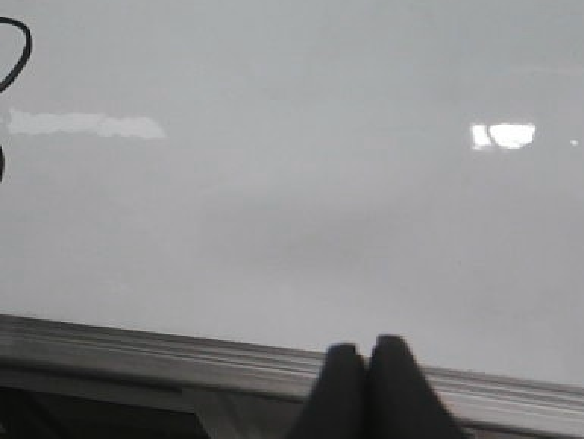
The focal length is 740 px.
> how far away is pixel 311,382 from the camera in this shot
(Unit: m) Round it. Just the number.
0.29
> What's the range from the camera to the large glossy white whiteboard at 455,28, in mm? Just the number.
245
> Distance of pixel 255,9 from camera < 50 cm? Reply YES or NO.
YES
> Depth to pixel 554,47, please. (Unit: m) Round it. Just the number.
0.24
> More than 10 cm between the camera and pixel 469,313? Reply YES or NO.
YES
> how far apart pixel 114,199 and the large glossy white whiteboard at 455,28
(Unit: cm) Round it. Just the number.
15
